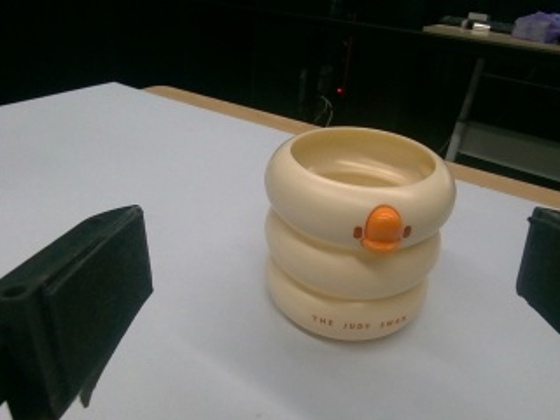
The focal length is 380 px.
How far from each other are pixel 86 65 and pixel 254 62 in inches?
22.72

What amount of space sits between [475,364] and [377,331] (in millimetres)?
61

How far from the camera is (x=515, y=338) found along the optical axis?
0.22 meters

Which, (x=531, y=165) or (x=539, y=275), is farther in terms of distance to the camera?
(x=531, y=165)

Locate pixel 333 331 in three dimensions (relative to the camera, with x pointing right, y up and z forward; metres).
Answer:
(0.029, -0.066, 0.205)

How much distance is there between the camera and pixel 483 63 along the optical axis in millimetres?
1382

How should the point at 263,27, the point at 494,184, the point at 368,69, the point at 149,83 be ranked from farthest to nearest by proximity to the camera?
the point at 368,69, the point at 149,83, the point at 263,27, the point at 494,184

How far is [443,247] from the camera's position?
29.9 centimetres

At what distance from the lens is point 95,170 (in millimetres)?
391

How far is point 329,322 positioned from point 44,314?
0.16m

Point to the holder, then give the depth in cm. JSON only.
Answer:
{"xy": [361, 237], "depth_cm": 17.0}

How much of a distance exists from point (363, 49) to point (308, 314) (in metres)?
1.84

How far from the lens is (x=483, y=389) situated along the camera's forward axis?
0.638 feet

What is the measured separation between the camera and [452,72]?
5.012ft

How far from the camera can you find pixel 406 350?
8.44 inches

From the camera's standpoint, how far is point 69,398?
0.06m

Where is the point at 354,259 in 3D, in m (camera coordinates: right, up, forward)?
(0.036, -0.024, 0.182)

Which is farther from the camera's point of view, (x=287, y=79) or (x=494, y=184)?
(x=287, y=79)
